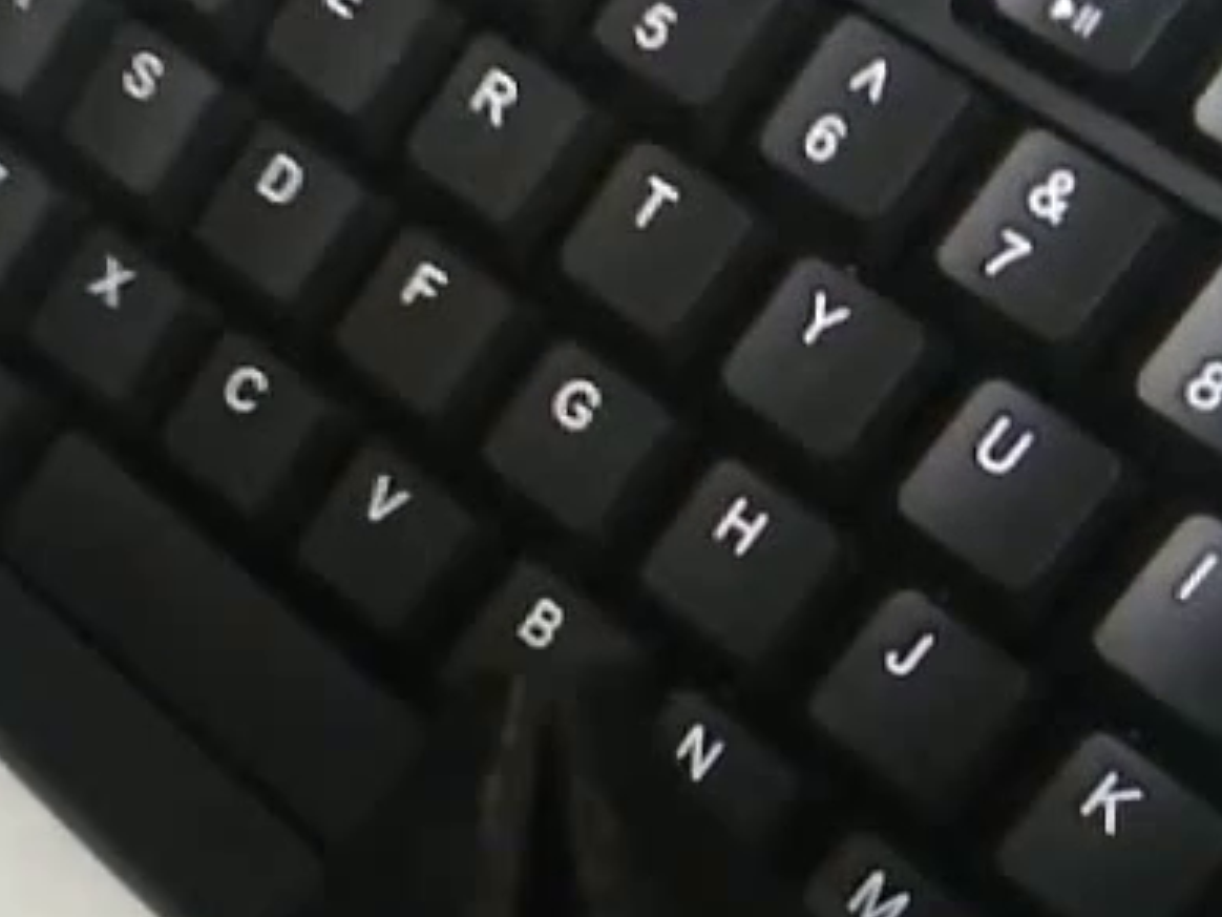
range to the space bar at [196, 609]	6.2 inches
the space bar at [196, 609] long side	1.9 inches
